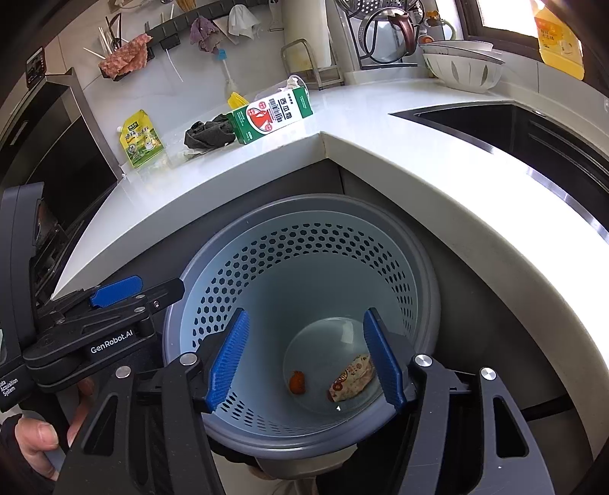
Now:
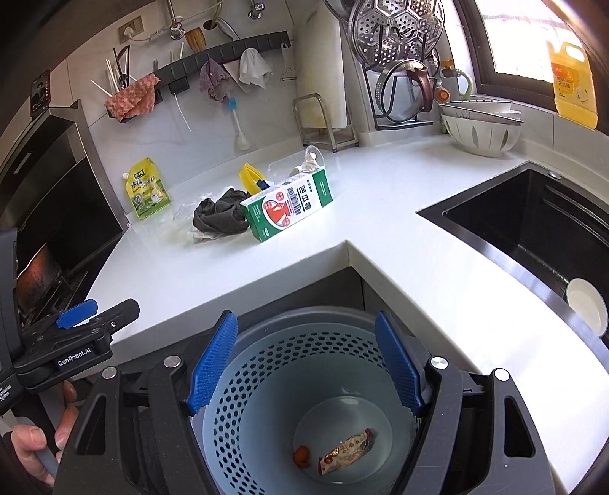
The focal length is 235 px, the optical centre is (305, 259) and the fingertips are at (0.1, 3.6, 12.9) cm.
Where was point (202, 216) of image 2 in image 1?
[192, 135]
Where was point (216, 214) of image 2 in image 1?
[205, 130]
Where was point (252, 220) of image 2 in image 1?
[237, 124]
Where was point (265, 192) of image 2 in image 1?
[250, 103]
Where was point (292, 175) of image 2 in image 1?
[274, 93]
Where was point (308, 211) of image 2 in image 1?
[290, 120]
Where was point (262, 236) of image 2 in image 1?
[246, 138]
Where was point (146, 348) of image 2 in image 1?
[134, 249]
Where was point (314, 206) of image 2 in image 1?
[295, 116]
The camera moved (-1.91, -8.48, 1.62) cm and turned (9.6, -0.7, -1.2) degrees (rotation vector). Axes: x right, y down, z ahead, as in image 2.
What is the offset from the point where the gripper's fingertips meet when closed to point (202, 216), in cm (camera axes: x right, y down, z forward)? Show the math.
Same point in image 1: (192, 135)
Lens distortion: too large to triangulate
Depth ~ 32.1 cm
Right of the camera ~ -15.4 cm
Down from the camera ~ -6.4 cm
Offset = (right, down, depth) - fingertips = (-15.4, -6.4, 32.1) - (0.1, 3.6, 12.9) = (-15.5, -10.0, 19.2) cm
Between the fingers? no
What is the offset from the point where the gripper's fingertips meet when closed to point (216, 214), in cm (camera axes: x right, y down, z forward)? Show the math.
Same point in image 1: (205, 130)
Lens distortion: too large to triangulate
Depth ~ 30.9 cm
Right of the camera ~ -12.6 cm
Down from the camera ~ -6.3 cm
Offset = (right, down, depth) - fingertips = (-12.6, -6.3, 30.9) - (0.1, 3.6, 12.9) = (-12.7, -9.9, 18.0) cm
Between the fingers? no
